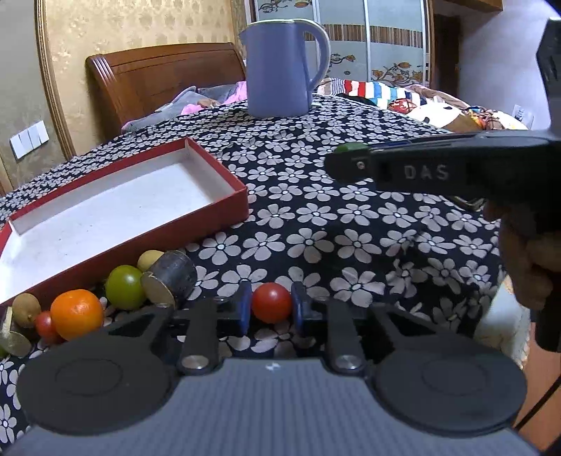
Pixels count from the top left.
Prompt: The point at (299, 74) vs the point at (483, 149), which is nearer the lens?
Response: the point at (483, 149)

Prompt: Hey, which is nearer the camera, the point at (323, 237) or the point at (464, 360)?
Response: the point at (464, 360)

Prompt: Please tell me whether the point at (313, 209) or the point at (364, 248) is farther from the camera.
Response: the point at (313, 209)

